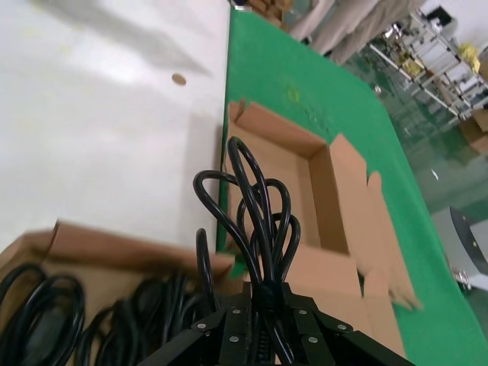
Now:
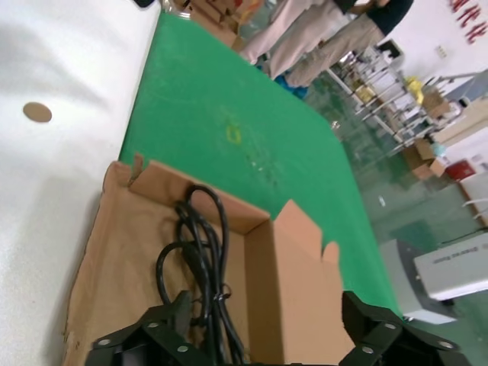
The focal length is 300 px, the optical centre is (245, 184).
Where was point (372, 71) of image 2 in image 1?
[420, 43]
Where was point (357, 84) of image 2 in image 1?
[404, 58]
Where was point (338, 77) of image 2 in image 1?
[382, 53]
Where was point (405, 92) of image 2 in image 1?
[458, 61]
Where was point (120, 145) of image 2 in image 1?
[223, 99]
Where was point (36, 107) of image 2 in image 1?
[178, 76]
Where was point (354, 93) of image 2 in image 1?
[401, 68]
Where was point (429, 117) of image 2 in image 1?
[487, 85]
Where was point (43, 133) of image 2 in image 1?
[184, 91]
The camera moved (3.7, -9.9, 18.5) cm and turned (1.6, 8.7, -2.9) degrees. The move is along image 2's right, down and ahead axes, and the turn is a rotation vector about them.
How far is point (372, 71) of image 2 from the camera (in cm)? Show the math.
Match in image 1: (420, 43)
Lens distortion: small
Corrected for the turn = (420, 43) rotated by (-1.6, -8.7, 2.9) degrees = (368, 70)
Shift in x = 368 - 372 = -4 px, too small to triangulate
Estimated depth ≈ 430.4 cm
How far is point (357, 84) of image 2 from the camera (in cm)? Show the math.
Match in image 1: (404, 58)
Lens distortion: small
Corrected for the turn = (404, 58) rotated by (-1.6, -8.7, 2.9) degrees = (354, 82)
Shift in x = 354 - 357 = -3 px, too small to triangulate
Estimated depth ≈ 437.4 cm
